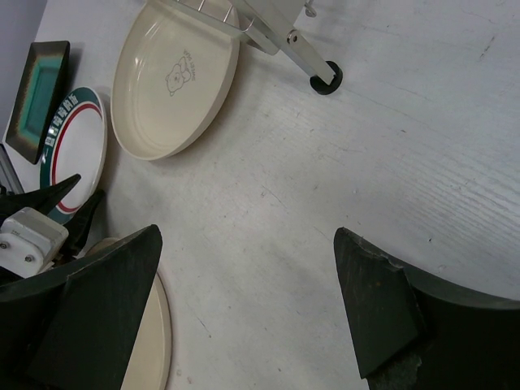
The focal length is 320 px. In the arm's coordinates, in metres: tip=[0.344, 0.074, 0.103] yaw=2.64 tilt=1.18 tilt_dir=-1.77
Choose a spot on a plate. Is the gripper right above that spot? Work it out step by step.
Plate: at (177, 62)
Where the gripper would land: (328, 245)
Offset right in the picture ≈ -0.166 m
Offset up in the picture ≈ 0.201 m
Picture right, in the arm's axes = (cos(yaw), sin(yaw)) = (cos(2.64), sin(2.64)) = (-0.877, 0.481)
Picture up, in the arm's axes = (-sin(yaw), cos(yaw)) = (-0.481, -0.877)
Move = offset right · picture right + offset up · picture up = -0.166 · (-0.877, 0.481) + 0.201 · (-0.481, -0.877) = (0.049, -0.256) m
Goal = tip + move = (0.344, 0.074) + (0.049, -0.256) = (0.393, -0.182) m
Distance to move = √(0.049² + (-0.256)²) = 0.261 m
Lined up (within 0.02 m)? 0.261 ≥ 0.02, so no
